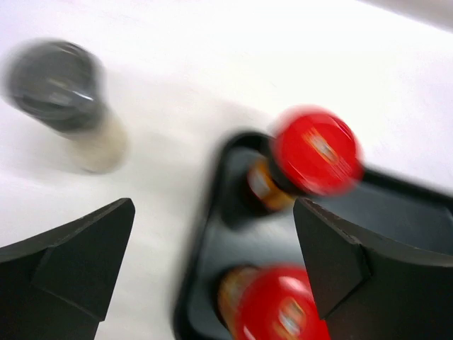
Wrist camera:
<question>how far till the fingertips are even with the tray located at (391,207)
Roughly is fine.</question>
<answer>11 cm</answer>
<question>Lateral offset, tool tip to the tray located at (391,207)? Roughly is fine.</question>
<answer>22 cm to the right</answer>
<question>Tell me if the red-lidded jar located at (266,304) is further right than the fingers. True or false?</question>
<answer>true</answer>
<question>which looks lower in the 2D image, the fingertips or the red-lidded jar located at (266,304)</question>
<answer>the red-lidded jar located at (266,304)</answer>
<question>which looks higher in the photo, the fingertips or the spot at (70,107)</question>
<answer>the spot at (70,107)</answer>
